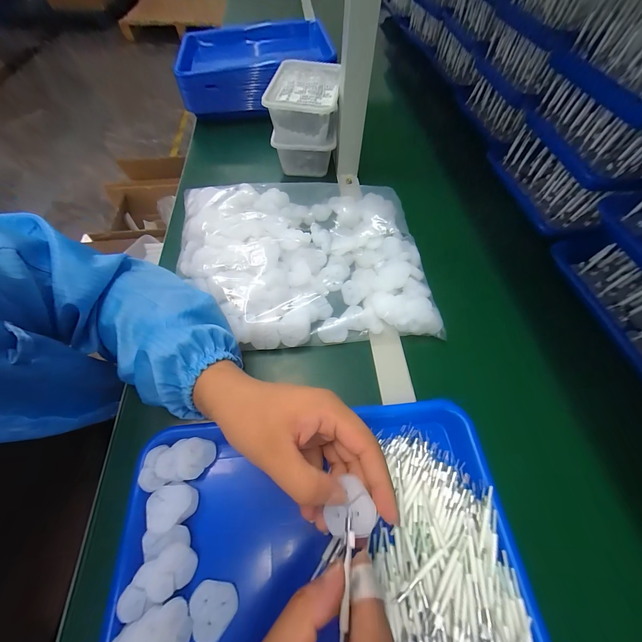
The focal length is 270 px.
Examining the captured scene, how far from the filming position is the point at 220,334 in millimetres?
252

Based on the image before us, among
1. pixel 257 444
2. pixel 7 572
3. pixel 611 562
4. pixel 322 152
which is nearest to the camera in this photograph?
pixel 257 444

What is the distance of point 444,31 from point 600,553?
139.6 cm

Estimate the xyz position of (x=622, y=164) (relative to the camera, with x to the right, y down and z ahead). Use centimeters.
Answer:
(41.3, -21.4, 37.0)

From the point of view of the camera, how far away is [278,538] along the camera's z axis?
277 mm

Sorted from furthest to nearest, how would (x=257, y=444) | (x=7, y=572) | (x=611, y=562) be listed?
1. (x=611, y=562)
2. (x=7, y=572)
3. (x=257, y=444)

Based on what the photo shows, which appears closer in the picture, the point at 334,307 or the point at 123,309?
the point at 123,309

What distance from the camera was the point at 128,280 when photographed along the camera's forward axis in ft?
0.94

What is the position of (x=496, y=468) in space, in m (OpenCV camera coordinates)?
(0.466, 0.393, 0.719)

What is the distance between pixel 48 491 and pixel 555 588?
0.88 m

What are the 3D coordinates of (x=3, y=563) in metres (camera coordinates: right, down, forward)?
(-0.252, 0.193, 0.214)

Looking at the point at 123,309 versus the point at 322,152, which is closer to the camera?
the point at 123,309

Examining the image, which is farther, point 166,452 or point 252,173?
point 252,173

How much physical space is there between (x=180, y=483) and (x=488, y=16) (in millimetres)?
1066

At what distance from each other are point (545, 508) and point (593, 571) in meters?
0.11

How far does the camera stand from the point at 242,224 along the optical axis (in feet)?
1.18

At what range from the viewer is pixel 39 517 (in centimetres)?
23.8

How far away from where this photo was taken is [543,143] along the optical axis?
18.97 inches

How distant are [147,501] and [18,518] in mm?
103

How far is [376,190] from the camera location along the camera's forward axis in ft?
1.53

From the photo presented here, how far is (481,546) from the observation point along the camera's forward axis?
0.752ft

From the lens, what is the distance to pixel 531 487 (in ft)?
2.16

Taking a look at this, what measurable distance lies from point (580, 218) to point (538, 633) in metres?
0.55
